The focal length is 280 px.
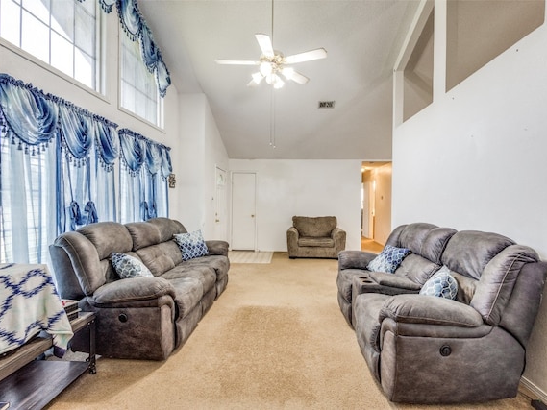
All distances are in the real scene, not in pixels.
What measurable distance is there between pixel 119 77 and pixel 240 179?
12.4ft

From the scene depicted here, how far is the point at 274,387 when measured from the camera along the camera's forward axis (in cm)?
188

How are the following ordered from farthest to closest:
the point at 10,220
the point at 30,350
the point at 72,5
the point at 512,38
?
the point at 512,38 > the point at 72,5 > the point at 10,220 > the point at 30,350

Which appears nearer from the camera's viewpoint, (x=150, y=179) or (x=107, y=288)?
(x=107, y=288)

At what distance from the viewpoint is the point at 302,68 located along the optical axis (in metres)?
4.40

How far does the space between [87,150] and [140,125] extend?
1.25m

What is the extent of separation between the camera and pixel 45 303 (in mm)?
1626

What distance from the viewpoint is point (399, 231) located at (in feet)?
10.6

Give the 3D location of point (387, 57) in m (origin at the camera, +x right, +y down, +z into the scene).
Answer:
(1.71, -2.21, 4.20)

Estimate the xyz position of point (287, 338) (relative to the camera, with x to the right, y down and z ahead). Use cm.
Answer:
(13, 121, 253)

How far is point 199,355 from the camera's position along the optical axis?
2.26 m

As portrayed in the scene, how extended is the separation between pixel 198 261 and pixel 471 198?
3.00 m

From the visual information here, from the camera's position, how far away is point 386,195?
7.56 meters

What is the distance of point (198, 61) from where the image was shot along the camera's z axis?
432 centimetres

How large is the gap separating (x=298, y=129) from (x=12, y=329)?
5.20 meters

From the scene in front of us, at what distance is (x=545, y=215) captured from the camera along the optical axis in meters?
1.76

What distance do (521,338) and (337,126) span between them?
4.66 m

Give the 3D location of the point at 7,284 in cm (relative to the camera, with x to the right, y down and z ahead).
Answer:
(-138, 41, 146)

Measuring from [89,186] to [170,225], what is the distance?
1.19 metres

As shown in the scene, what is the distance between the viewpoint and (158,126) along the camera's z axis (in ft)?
14.1

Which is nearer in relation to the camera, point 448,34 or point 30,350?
point 30,350

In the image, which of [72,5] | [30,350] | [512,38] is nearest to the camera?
[30,350]

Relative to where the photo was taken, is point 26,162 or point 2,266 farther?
point 26,162
